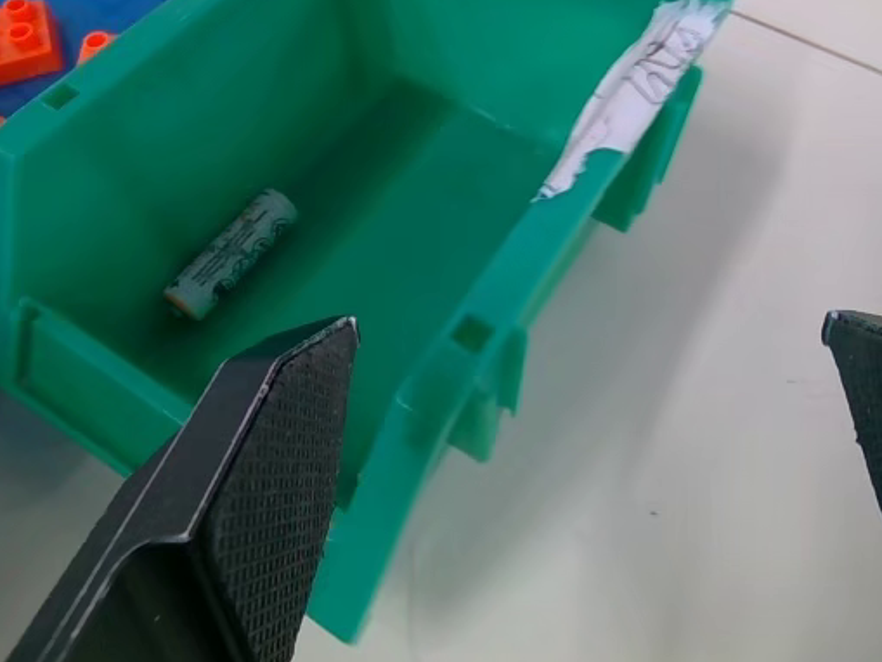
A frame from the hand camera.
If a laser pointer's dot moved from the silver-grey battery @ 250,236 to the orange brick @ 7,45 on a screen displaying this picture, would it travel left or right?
left
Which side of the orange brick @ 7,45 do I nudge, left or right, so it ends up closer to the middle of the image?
left
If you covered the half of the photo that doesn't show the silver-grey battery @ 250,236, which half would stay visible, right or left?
left
